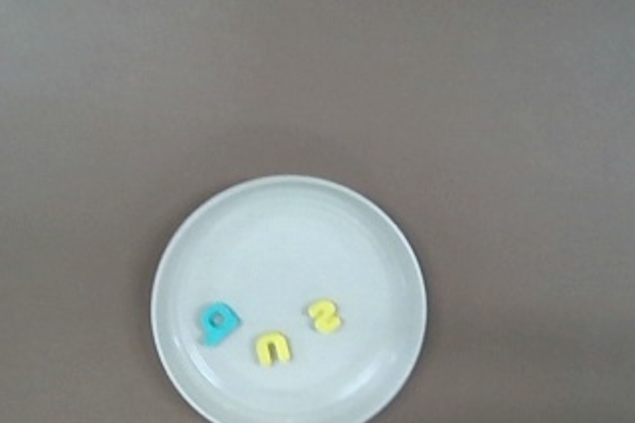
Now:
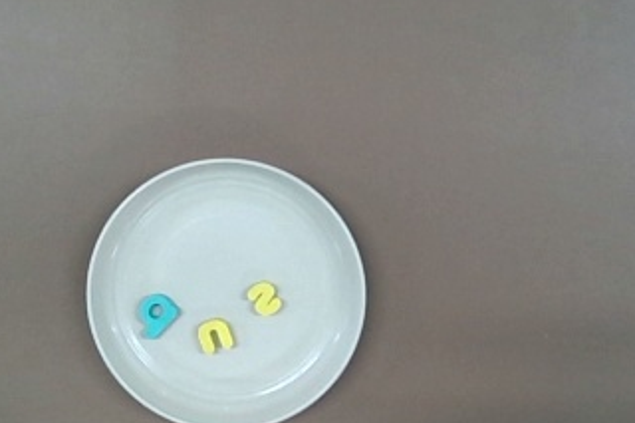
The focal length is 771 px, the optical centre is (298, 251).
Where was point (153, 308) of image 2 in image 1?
[214, 317]
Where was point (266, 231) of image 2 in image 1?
[333, 249]
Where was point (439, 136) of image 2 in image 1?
[509, 169]
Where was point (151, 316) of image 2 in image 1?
[212, 325]
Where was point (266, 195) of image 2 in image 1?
[337, 214]
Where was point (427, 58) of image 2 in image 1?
[505, 92]
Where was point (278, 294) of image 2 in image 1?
[338, 313]
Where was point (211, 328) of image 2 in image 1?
[269, 341]
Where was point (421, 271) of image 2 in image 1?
[480, 299]
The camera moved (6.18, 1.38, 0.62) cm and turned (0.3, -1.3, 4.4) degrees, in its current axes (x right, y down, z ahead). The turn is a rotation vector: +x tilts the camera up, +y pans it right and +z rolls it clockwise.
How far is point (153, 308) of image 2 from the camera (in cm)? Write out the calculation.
In image 1: (214, 317)
Lens distortion: small
Without the rotation = (214, 317) rotated by (-0.3, 1.3, -4.4) degrees = (237, 326)
Shift in x = 237 - 153 = 84 px
Pixels from centre = 237 - 298 = -61 px
Depth = (focal length * move right - pixels from centre * move ahead) / shift = (771 * 6.18 - (-61) * 0.62) / 84 = (4764.78 - (-37.82)) / 84 = 4802.6 / 84 = 57.2 cm
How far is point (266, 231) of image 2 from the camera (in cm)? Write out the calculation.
In image 1: (333, 249)
Lens distortion: small
Without the rotation = (333, 249) rotated by (-0.3, 1.3, -4.4) degrees = (350, 250)
Shift in x = 350 - 266 = 84 px
Pixels from centre = 350 - 298 = 52 px
Depth = (focal length * move right - pixels from centre * move ahead) / shift = (771 * 6.18 - 52 * 0.62) / 84 = (4764.78 - 32.24) / 84 = 4732.54 / 84 = 56.3 cm
